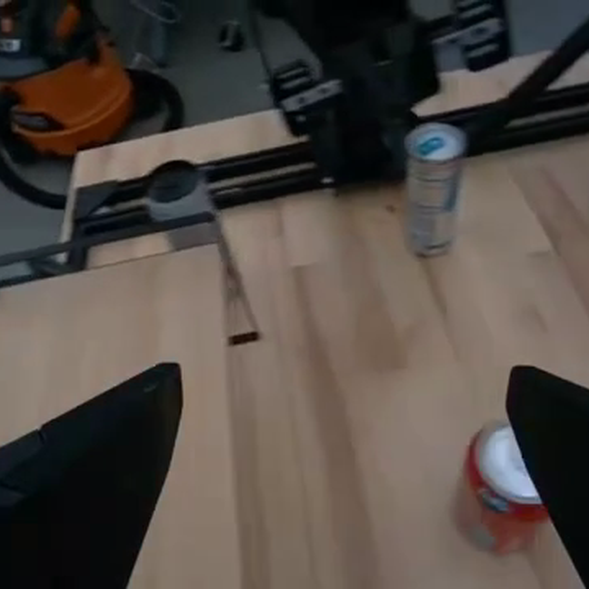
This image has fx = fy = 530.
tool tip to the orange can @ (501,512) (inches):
10
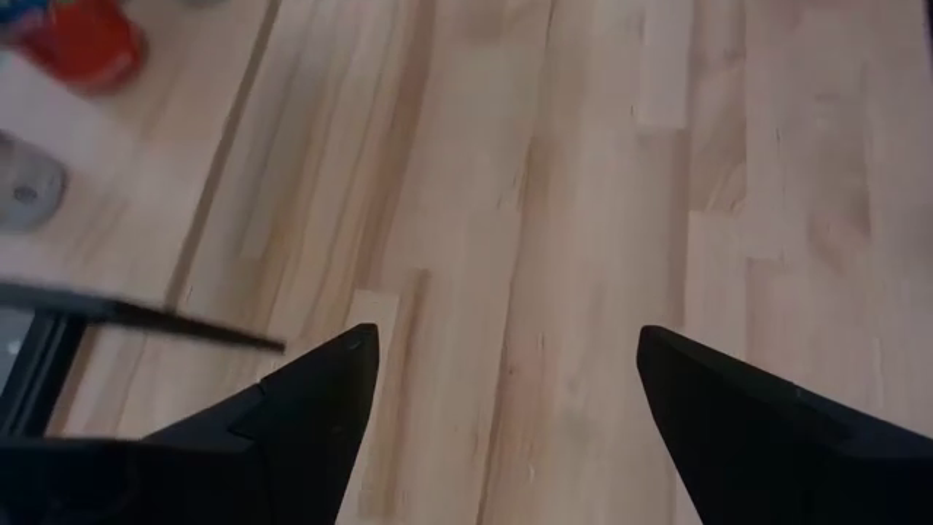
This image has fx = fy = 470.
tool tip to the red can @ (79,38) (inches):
13
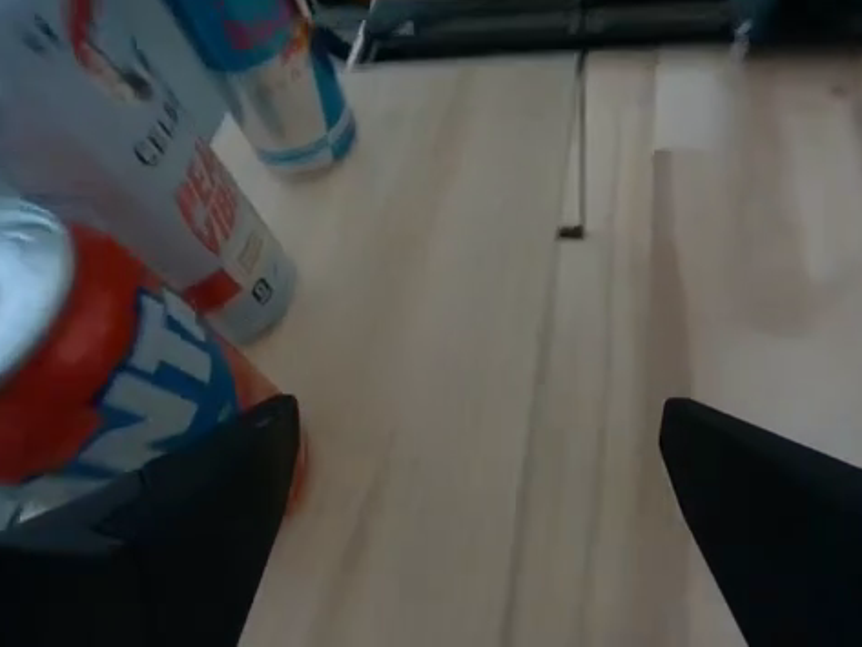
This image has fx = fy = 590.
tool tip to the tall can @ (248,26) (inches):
8
